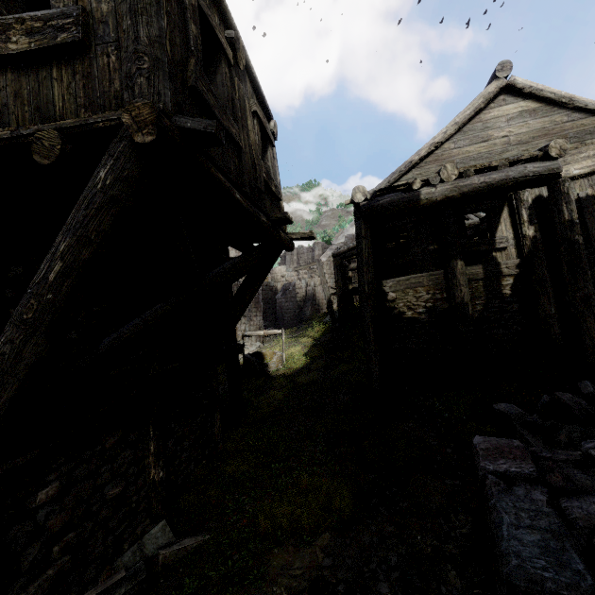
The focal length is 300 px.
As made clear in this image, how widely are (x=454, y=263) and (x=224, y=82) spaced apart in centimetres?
769

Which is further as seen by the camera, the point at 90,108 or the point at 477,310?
the point at 477,310

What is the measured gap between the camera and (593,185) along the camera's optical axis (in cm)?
844

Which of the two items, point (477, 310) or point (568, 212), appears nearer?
point (568, 212)

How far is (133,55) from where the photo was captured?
247cm

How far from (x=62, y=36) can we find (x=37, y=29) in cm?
29

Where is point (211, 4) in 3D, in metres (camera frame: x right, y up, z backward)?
(-1.15, 3.90, -4.02)

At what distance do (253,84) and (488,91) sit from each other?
24.5 feet

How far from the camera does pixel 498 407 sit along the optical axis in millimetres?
5893

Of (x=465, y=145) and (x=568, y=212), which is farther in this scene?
(x=465, y=145)

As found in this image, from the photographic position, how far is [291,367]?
14.6m

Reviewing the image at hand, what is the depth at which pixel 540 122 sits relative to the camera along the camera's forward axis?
880 centimetres

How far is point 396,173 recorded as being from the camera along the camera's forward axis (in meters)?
9.81

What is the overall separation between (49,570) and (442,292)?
9.84m

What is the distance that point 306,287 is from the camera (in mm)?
31992

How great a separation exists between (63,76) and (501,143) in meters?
10.8

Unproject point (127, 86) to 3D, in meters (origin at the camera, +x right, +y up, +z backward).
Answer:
(-1.39, 1.73, -2.49)

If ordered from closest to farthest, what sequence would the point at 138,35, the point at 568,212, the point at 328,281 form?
the point at 138,35, the point at 568,212, the point at 328,281

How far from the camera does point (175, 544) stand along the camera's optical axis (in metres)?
4.38

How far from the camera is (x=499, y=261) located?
898 centimetres

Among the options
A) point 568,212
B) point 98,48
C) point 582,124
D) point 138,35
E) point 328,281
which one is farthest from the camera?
point 328,281

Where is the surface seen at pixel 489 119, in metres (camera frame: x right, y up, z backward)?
(5.82, 5.39, -9.10)

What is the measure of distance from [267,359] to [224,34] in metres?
13.3
